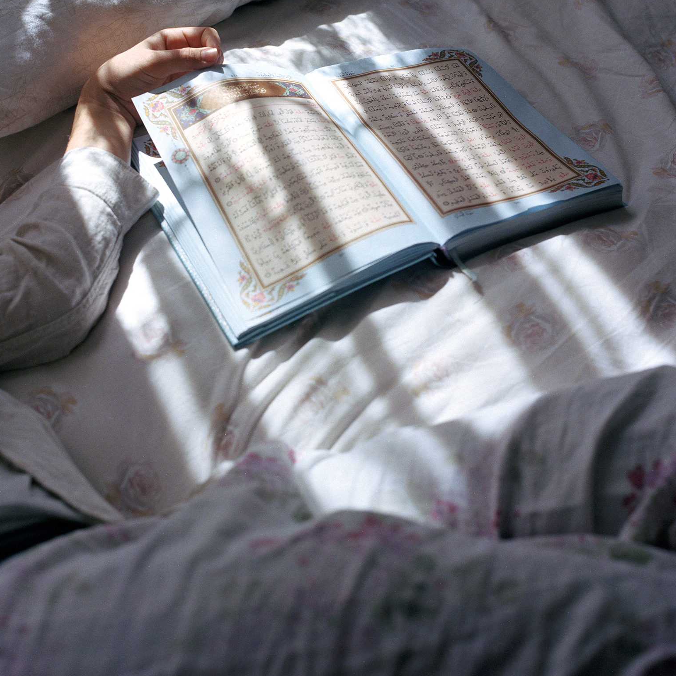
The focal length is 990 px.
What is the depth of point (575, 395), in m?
0.626
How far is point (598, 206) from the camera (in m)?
0.809
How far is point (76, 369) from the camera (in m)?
0.717
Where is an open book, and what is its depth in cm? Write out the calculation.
Pixel: (349, 177)
Edges: (162, 195), (583, 152)
Span in the image = √((583 − 162)² + (195 − 152)²) = 423 px
True span ≈ 34.0 cm
Depth = focal length × true span / span in the image = 990 × 34.0 / 423 = 79.6 cm
